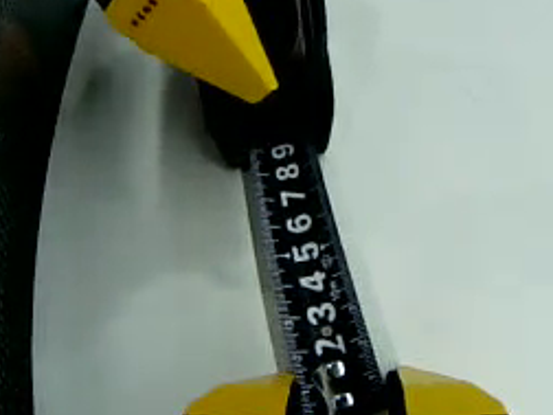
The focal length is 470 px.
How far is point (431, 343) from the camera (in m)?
0.13
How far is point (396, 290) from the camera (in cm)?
14.1
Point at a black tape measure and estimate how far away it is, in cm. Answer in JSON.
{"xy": [306, 279], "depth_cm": 13.3}
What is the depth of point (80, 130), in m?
0.19
